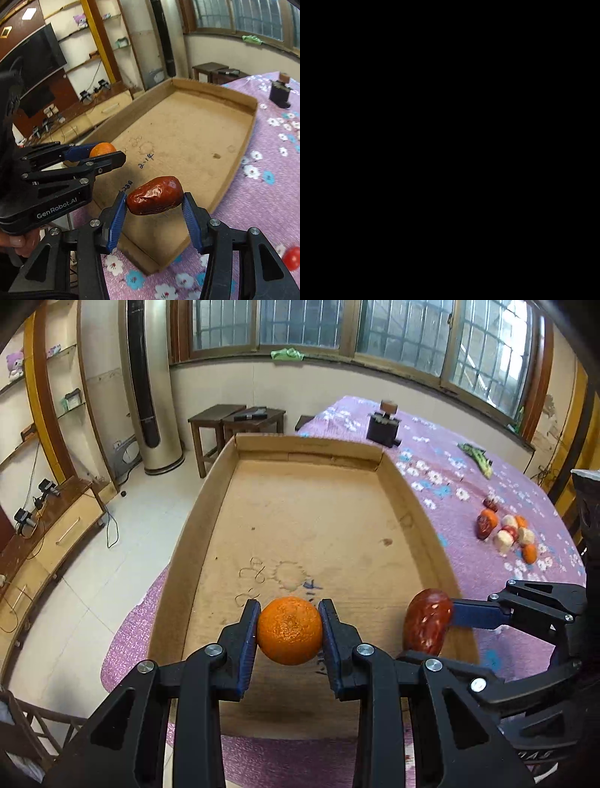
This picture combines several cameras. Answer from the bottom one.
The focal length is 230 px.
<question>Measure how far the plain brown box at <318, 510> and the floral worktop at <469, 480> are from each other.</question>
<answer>331 millimeters</answer>
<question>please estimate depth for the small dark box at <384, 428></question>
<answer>360 millimeters</answer>
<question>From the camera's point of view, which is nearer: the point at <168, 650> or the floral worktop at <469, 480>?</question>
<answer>the point at <168, 650></answer>
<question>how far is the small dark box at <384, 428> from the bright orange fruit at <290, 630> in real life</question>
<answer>406 millimeters</answer>
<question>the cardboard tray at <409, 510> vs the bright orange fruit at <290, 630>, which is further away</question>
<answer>the cardboard tray</answer>
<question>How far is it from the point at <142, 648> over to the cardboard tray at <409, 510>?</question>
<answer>274 millimeters</answer>
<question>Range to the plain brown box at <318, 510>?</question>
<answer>231 millimeters</answer>
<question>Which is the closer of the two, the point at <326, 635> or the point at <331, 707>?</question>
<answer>the point at <326, 635></answer>
